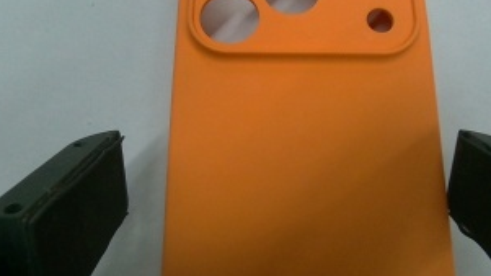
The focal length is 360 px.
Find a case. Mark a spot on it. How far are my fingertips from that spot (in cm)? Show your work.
Where the fingertips would meet: pixel (279, 147), depth: about 11.4 cm
Case: pixel (304, 173), depth: about 8.5 cm
Ahead = object depth - fingertip depth = 8.5 - 11.4 = -2.9 cm
Right of the fingertips: about 0.3 cm
Down from the fingertips: about 0.4 cm
Distance = sqrt(ahead^2 + right^2 + down^2) = sqrt((-2.9)^2 + 0.3^2 + 0.4^2) = 2.9 cm
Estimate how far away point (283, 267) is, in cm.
8.1
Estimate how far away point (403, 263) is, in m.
0.082
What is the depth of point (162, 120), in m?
0.111
